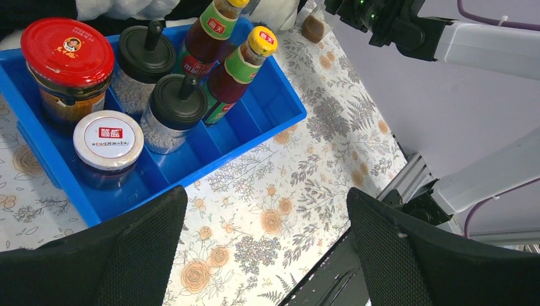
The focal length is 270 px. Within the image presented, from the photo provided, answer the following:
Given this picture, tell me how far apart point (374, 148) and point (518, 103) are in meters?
0.331

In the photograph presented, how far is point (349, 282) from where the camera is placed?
1.663ft

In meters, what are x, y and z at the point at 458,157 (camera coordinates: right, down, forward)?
(0.520, 0.003, 0.755)

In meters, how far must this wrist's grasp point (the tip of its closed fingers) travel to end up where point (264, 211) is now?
0.318

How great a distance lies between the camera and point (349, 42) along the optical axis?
795 mm

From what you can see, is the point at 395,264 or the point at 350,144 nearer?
the point at 395,264

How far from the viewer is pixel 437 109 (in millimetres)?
740

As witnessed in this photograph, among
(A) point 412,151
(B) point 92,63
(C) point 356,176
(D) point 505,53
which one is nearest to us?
(B) point 92,63

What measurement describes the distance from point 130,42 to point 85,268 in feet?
0.965

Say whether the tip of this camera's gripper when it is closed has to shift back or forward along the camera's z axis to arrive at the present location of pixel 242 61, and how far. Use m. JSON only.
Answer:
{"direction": "forward", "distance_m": 0.165}

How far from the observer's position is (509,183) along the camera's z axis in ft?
1.376

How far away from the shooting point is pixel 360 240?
126mm

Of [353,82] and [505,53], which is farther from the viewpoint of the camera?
[353,82]

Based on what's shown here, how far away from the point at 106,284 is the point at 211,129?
38.4 cm

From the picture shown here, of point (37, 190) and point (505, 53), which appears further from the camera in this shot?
point (505, 53)

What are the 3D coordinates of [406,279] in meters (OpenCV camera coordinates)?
(0.042, 0.038, 0.084)

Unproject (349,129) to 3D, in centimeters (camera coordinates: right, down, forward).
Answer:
(18.9, -6.5, 66.4)

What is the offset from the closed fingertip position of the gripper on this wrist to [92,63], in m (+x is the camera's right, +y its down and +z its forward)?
(-0.157, -0.101, 0.093)

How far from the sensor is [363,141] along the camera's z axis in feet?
2.240

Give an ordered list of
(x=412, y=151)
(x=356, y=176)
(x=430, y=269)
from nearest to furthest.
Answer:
(x=430, y=269) → (x=356, y=176) → (x=412, y=151)

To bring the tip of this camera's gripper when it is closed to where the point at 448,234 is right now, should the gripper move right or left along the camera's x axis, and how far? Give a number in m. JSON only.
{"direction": "right", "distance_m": 0.058}

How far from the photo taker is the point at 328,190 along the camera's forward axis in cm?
55.7

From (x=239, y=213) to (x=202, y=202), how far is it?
0.204ft

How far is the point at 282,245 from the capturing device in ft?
1.496

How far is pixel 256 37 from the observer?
290mm

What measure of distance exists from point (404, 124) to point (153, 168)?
731 mm
